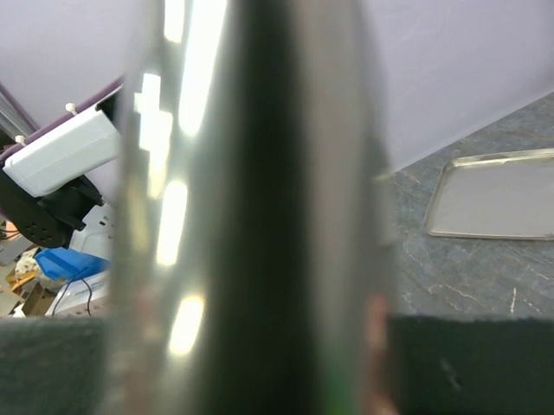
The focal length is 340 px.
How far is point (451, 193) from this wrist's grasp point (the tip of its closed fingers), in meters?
0.541

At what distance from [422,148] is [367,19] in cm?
29.0

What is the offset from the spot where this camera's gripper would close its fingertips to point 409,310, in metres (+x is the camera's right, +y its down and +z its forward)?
(0.191, 0.123, 0.324)

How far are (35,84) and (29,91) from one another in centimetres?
2.1

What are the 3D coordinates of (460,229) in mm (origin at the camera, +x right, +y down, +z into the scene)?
(288, 33, 524)

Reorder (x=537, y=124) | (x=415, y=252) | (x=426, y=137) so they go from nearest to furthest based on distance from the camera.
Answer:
(x=415, y=252) → (x=537, y=124) → (x=426, y=137)

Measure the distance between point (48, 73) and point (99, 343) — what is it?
778 mm

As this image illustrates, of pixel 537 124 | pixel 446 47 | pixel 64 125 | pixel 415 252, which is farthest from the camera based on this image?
pixel 446 47

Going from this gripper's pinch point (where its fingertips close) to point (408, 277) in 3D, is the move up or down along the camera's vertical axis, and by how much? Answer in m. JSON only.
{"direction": "down", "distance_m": 0.085}

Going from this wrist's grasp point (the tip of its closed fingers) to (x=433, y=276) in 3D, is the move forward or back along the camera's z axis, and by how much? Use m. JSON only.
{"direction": "forward", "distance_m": 0.343}

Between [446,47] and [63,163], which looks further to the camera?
[446,47]

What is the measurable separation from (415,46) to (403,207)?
311mm

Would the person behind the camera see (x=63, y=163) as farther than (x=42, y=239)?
No

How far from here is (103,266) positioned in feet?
2.971

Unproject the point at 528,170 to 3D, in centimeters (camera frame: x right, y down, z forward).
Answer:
(40.5, -6.0, 53.6)

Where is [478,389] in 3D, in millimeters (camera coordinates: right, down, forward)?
(18, 16, 30)

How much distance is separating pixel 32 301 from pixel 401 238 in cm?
309.3

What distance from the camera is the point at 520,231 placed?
468 millimetres

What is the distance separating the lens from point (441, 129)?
73.9 centimetres

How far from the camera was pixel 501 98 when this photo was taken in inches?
27.92

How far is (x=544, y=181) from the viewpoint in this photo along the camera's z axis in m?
0.505

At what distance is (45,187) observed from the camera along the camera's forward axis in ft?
1.284

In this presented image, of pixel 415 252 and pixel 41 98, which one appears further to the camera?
pixel 41 98

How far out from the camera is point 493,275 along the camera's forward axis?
0.445 metres

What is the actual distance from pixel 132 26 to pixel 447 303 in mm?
679

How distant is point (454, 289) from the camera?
0.460 meters

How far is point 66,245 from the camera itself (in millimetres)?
438
